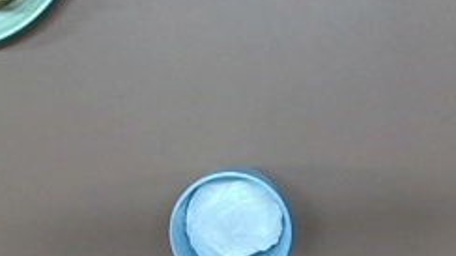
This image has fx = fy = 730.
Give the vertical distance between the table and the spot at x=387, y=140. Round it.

~0 inches

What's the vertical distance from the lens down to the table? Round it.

~22 inches

